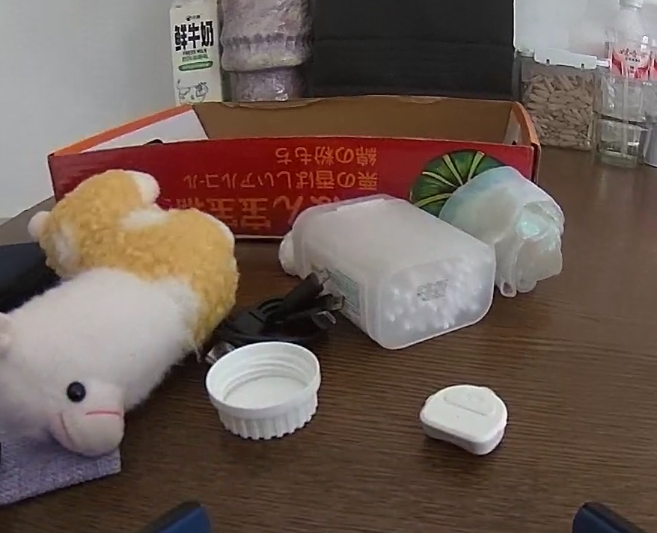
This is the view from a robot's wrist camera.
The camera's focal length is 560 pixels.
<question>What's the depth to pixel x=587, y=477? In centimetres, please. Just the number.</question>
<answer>16.0</answer>
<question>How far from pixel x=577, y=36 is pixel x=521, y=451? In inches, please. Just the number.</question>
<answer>28.0</answer>
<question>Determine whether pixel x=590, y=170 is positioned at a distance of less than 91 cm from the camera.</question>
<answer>yes</answer>
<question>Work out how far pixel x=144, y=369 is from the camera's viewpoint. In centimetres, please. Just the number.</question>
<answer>19.1</answer>
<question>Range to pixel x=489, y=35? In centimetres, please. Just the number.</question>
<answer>62.9</answer>
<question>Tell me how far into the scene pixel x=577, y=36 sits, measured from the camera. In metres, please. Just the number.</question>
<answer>0.691</answer>
